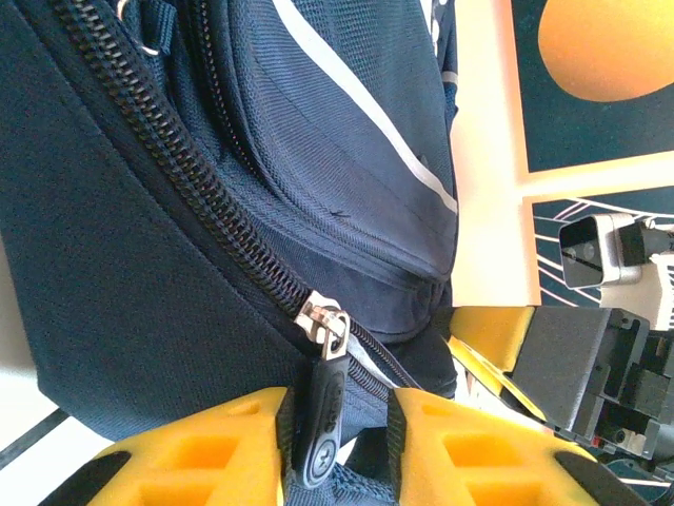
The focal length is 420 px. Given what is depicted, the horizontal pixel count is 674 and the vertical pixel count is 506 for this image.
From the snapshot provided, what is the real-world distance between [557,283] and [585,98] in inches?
9.64

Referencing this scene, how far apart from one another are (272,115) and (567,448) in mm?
97

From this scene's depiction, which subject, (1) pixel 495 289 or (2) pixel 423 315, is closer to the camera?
(2) pixel 423 315

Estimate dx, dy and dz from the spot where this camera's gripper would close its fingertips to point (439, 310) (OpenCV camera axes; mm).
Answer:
(63, -1, 162)

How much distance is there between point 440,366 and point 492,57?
0.439m

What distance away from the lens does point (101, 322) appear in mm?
85

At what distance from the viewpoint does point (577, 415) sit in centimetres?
18.3

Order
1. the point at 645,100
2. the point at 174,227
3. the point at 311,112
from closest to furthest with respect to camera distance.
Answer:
1. the point at 174,227
2. the point at 311,112
3. the point at 645,100

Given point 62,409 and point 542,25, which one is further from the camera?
point 542,25

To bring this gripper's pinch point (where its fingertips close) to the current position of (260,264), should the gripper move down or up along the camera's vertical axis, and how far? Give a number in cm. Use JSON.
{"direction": "up", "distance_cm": 3.2}

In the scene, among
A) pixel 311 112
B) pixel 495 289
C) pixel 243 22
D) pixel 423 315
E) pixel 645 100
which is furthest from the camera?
pixel 495 289

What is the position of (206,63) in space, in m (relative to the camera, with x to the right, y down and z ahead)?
(-0.030, -0.045, 0.097)

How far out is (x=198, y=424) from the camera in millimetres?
72

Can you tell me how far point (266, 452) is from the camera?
0.211ft

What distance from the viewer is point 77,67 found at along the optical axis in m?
0.066

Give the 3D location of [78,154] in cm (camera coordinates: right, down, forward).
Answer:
(-4.5, -1.8, 7.2)

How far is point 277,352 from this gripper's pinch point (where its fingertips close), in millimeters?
20

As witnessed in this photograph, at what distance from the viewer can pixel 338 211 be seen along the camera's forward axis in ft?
0.460

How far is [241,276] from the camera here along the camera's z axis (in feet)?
0.269

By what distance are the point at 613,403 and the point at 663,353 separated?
0.032m

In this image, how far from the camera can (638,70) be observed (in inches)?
18.35

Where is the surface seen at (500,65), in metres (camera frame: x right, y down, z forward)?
(0.203, -0.232, 0.505)

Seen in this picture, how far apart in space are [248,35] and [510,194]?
0.527m

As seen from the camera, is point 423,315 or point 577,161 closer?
point 423,315

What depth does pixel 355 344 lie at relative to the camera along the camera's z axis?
0.345 feet

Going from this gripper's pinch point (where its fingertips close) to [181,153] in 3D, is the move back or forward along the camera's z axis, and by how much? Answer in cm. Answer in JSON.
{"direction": "back", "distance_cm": 2.2}
